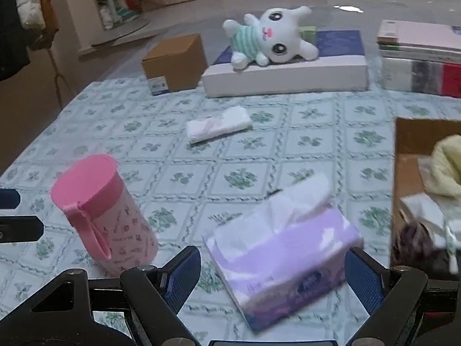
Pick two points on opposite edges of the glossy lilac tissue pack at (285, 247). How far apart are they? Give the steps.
Physical size ≈ 11.3 cm
Edge pixels: (259, 203), (315, 298)
Size in pixels = √((315 - 259)² + (298 - 203)²) = 110 px
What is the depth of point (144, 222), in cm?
39.1
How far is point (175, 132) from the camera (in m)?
0.620
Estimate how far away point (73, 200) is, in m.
0.299
